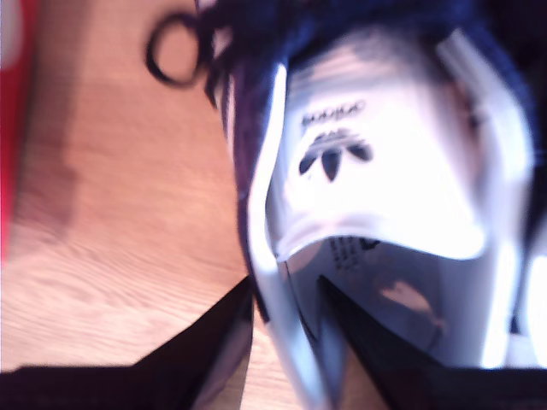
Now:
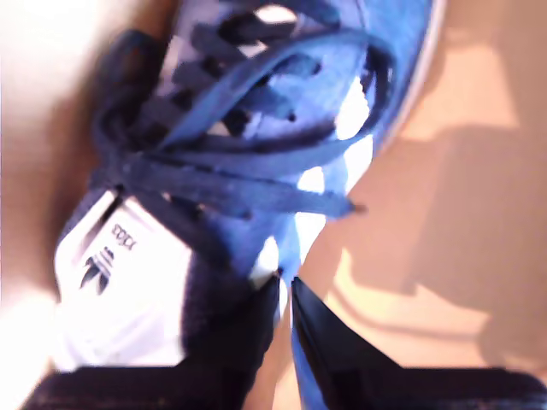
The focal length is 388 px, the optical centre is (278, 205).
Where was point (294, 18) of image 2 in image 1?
out of view
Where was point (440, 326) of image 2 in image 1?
out of view
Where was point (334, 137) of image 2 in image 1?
out of view
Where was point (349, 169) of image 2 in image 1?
out of view
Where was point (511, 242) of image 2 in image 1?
out of view
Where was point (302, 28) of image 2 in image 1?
out of view
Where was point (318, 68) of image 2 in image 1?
out of view
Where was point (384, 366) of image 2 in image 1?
on the gripper
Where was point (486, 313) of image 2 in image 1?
out of view
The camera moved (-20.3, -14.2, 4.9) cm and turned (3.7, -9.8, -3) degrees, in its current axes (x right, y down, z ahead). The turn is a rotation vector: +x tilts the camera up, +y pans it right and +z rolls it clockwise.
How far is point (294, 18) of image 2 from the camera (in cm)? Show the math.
Same point in image 1: out of view, so can't triangulate
Depth by eye: about 11.4 cm
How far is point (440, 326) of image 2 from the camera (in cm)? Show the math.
Same point in image 1: out of view, so can't triangulate
Depth by eye: about 16.8 cm
